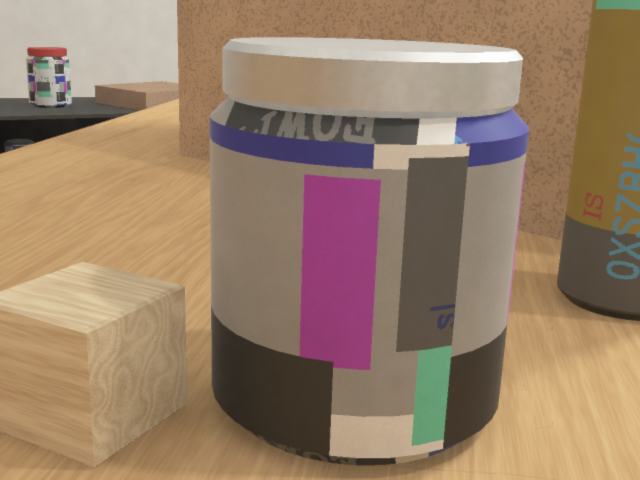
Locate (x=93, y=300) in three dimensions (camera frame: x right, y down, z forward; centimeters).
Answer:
(-6.0, 1.6, 20.4)

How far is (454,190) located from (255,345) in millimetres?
64

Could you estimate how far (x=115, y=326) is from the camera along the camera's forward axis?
0.640ft

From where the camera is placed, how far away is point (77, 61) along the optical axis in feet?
10.883

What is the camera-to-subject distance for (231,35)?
55.2 centimetres

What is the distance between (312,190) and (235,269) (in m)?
0.034

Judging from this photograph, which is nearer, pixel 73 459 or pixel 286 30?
pixel 73 459

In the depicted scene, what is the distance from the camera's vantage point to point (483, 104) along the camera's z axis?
182 millimetres

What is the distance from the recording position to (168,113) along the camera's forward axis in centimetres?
85.1

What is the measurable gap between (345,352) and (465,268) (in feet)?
0.117

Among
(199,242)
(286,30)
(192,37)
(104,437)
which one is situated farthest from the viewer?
(192,37)

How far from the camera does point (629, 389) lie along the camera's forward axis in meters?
0.250

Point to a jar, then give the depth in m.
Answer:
[363, 242], 0.179 m

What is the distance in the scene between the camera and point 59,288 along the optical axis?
0.695 feet

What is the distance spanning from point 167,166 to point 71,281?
0.362 metres

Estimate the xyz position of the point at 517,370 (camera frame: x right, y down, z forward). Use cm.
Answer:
(6.7, 4.4, 26.1)

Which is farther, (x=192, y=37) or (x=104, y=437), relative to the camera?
(x=192, y=37)

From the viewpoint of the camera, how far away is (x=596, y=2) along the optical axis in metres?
0.294
